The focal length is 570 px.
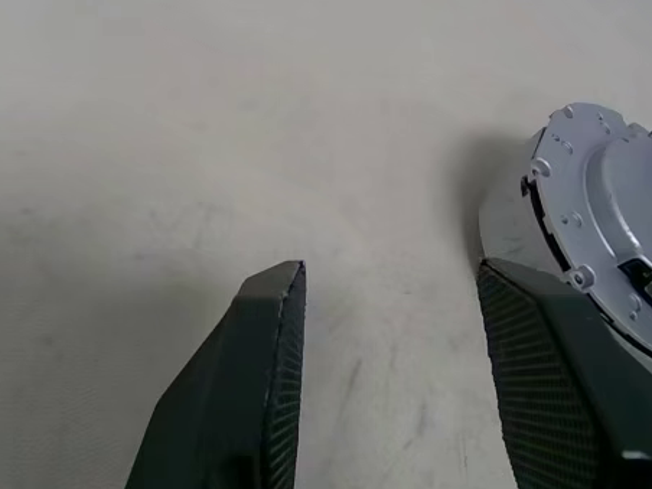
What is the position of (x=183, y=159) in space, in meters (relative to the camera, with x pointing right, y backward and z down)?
(-0.038, -0.154, -0.023)

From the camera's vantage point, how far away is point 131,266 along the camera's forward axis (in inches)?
5.26

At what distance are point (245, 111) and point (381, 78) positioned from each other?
6.4 centimetres

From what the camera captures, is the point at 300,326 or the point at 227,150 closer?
the point at 300,326

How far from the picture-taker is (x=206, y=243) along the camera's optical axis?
14.6 cm

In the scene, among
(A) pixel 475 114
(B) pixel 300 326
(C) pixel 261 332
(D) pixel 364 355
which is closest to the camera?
(C) pixel 261 332

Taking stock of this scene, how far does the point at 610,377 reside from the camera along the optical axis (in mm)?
65

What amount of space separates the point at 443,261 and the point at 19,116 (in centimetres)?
12.6

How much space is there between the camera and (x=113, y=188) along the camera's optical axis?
14.0 cm

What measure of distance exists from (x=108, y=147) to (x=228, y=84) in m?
0.05

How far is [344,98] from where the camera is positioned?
196 mm

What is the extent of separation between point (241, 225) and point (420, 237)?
0.06 metres

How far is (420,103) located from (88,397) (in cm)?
15.5

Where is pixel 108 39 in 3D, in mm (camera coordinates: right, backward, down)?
(-62, -161, -59)

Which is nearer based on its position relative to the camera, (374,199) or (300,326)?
(300,326)

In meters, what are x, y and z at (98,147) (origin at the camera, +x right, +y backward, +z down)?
(-0.058, -0.144, -0.025)

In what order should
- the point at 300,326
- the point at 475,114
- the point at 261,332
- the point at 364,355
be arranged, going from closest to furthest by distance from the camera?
1. the point at 261,332
2. the point at 300,326
3. the point at 364,355
4. the point at 475,114

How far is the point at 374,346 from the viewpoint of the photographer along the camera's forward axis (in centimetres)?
15.5

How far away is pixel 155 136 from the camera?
0.15 meters

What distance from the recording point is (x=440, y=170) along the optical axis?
0.20 metres

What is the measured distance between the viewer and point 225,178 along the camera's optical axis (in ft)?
0.52

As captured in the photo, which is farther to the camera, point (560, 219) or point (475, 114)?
point (475, 114)

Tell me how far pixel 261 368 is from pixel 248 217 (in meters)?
0.09
